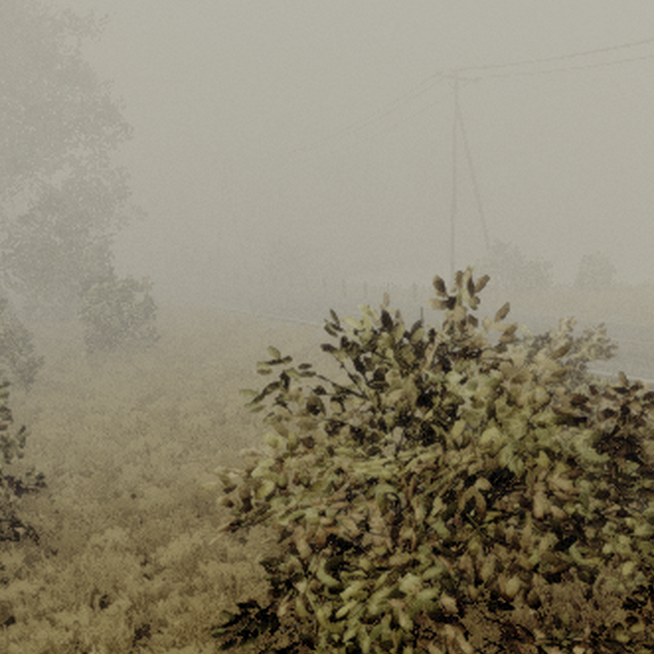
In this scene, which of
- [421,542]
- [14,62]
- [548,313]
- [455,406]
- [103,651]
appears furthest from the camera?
[14,62]

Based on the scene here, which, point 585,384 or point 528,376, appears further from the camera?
point 585,384

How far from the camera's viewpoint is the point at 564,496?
158 inches

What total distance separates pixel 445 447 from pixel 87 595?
16.9 feet

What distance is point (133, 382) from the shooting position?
19289mm

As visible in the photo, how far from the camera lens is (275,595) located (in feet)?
14.4

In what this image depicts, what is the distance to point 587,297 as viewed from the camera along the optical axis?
29861 millimetres

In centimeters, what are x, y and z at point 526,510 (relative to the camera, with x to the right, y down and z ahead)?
(159, 146, 472)

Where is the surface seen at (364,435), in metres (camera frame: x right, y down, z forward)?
(0.35, 0.98, 5.48)

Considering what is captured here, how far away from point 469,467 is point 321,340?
62.3 feet

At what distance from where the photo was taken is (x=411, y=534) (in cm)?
402

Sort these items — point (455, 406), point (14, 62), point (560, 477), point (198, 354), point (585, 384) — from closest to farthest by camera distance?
point (560, 477)
point (455, 406)
point (585, 384)
point (198, 354)
point (14, 62)

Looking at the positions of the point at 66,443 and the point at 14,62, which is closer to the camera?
the point at 66,443

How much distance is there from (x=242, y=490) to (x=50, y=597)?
4206 mm

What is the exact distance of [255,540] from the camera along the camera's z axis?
8.41 metres

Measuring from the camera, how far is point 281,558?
548 cm

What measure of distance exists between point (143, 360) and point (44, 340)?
7.66 m

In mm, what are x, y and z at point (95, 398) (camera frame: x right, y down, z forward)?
(-6002, 2028, 17289)

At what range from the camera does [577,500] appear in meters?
4.47

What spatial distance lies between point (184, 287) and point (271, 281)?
724 cm

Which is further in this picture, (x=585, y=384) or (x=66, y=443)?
(x=66, y=443)
